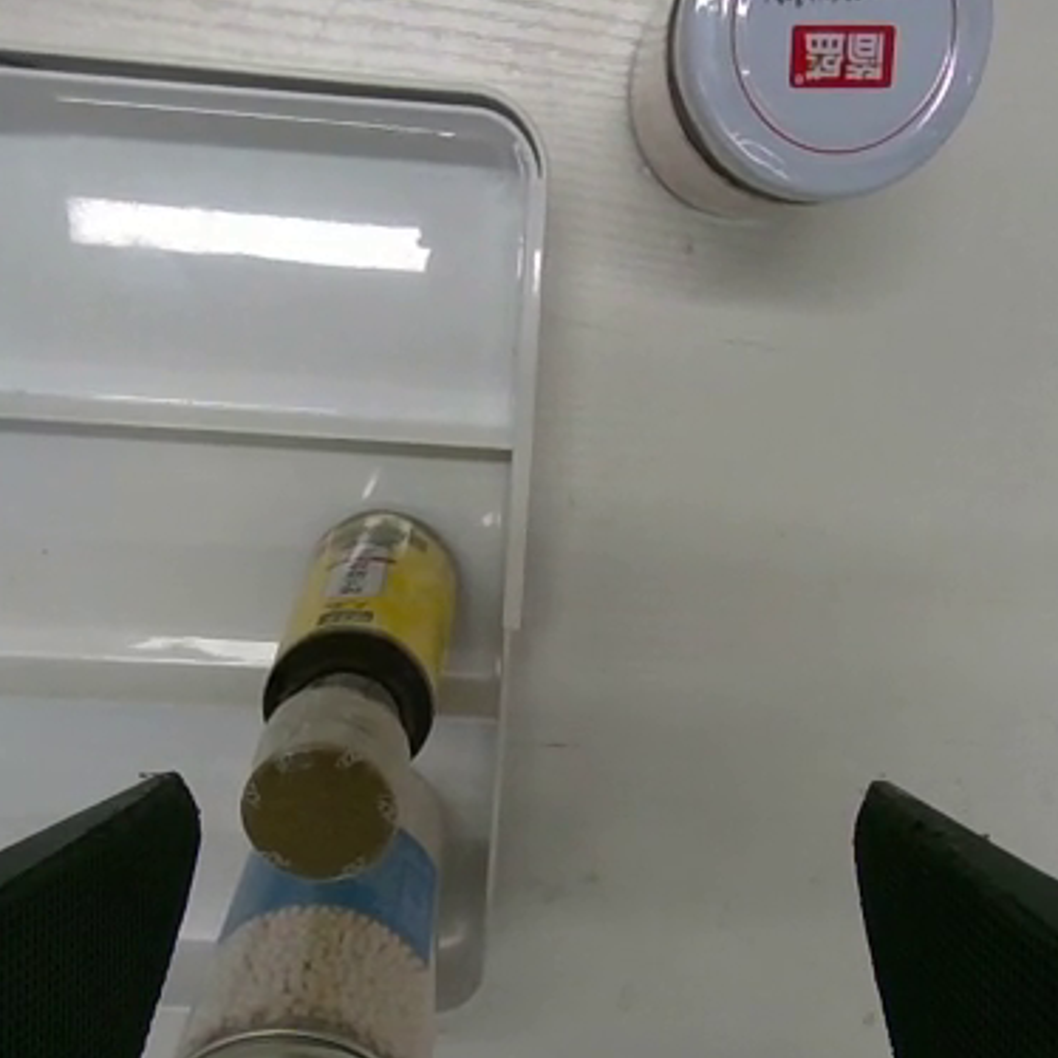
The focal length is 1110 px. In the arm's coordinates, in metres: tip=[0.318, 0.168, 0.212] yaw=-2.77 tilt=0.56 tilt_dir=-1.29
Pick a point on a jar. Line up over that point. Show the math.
Jar: at (824, 86)
Spot straight below the gripper: (517, 547)
Error right in the picture: about 0.061 m
Error up in the picture: about 0.105 m
Picture right, in the arm's axes = (cos(yaw), sin(yaw)) = (cos(-2.77), sin(-2.77)) = (-0.932, -0.363)
Picture up, in the arm's axes = (-sin(yaw), cos(yaw)) = (0.363, -0.932)
Move = error right * picture right + error up * picture up = 0.061 * (-0.932, -0.363) + 0.105 * (0.363, -0.932) = (-0.019, -0.120) m
New position = tip + move = (0.318, 0.168) + (-0.019, -0.120) = (0.299, 0.048) m
Distance to move = sqrt((-0.019)^2 + (-0.120)^2) = 0.121 m
Lined up before the move (within 0.02 m)? 0.121 >= 0.02, so no
